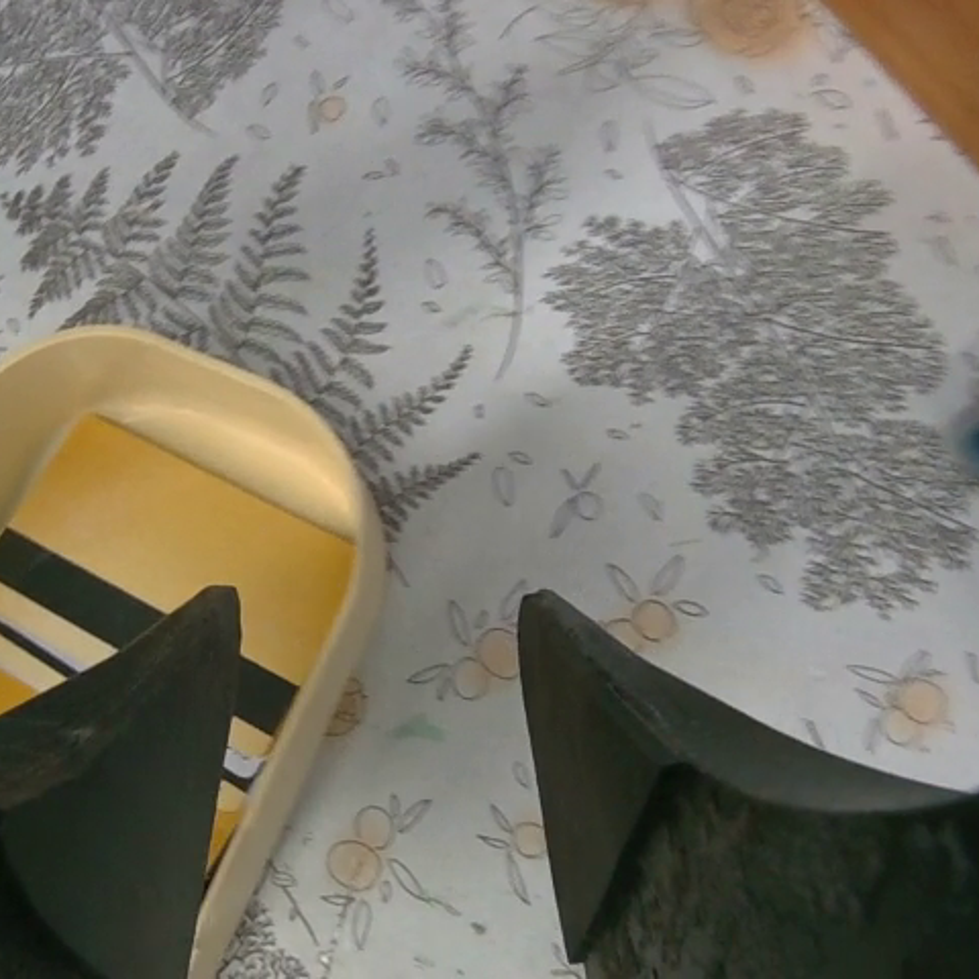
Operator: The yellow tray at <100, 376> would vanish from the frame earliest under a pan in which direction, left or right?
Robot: right
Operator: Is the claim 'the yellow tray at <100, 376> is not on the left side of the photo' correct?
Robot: no
